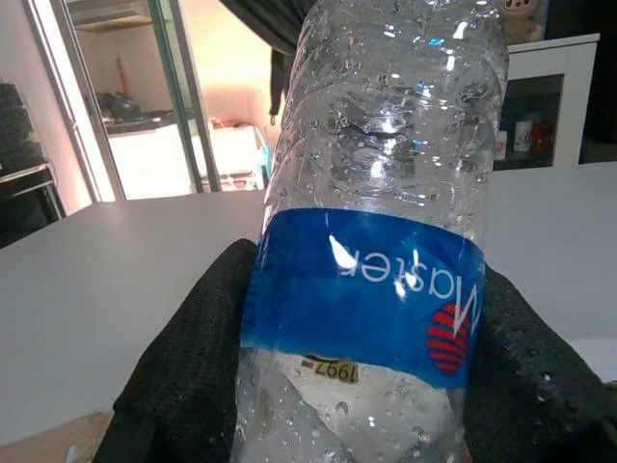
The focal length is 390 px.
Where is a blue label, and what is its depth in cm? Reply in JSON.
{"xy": [354, 285], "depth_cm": 6.5}
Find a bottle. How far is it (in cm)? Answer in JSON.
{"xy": [362, 306], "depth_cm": 6.4}
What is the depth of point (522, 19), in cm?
108.8
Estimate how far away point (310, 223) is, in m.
0.069
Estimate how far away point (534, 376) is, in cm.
5.9
